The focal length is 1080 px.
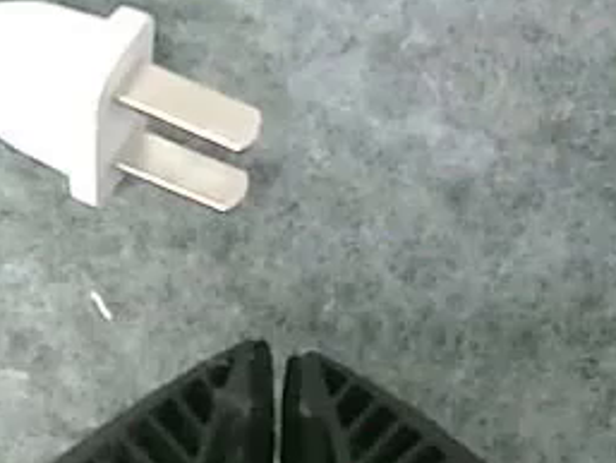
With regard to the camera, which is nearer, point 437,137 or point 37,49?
point 37,49

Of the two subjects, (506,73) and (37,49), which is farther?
(506,73)

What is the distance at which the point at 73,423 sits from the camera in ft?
0.445

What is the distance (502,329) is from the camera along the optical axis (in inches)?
5.53

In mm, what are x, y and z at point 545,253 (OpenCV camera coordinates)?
(31, 3, 142)

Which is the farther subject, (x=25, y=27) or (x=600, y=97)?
(x=600, y=97)

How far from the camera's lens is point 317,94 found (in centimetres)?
14.0

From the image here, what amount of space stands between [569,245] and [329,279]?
0.106ft

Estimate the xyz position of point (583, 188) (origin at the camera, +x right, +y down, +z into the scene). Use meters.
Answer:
(0.037, -0.006, 0.142)

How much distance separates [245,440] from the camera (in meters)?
0.115

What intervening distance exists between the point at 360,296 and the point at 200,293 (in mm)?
20

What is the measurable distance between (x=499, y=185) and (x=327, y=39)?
0.030m

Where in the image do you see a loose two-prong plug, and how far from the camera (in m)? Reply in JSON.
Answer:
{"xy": [29, 75], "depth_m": 0.120}

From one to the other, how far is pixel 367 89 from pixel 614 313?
0.145ft

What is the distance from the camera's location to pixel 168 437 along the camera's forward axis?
0.362 feet

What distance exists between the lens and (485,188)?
0.464 ft

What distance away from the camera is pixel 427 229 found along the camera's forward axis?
14.0 centimetres

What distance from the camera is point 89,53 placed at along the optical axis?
118mm
